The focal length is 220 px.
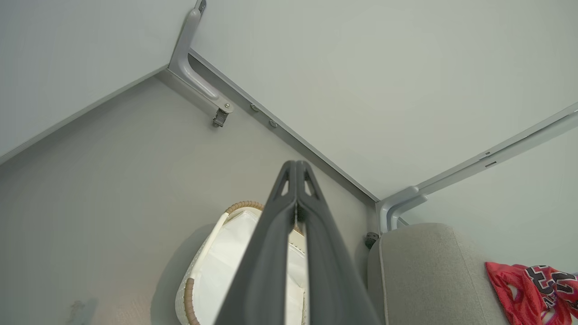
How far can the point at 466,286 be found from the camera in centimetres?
48.4

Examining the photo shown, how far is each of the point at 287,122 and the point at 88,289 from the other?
65.5cm

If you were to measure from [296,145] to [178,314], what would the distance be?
2.172 feet

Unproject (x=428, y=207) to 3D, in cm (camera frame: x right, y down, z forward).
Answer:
(58.9, 22.3, 92.4)

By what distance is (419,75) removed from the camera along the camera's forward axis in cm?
61.5

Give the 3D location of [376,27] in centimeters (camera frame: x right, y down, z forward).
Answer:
(22.5, -33.3, 56.3)

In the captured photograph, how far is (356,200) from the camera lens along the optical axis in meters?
0.969

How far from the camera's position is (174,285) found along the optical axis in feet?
1.378

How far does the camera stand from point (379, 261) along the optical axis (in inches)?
26.57

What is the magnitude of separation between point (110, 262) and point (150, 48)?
0.436 meters

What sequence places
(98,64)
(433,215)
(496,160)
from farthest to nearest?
(433,215) → (496,160) → (98,64)

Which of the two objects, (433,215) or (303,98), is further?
(433,215)

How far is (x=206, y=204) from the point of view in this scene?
54.5 centimetres

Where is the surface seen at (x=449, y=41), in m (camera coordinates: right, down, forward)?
(0.409, -0.292, 0.549)

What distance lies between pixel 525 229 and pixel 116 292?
1.420 metres

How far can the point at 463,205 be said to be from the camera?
2.879 feet

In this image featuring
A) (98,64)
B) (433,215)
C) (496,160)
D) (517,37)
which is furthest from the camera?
(433,215)

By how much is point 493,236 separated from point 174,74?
4.653 ft

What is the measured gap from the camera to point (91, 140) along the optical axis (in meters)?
0.461

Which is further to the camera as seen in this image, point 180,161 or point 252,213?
point 180,161

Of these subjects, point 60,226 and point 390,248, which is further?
point 390,248

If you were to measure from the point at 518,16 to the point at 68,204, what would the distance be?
103.8cm

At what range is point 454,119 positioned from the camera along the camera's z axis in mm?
673
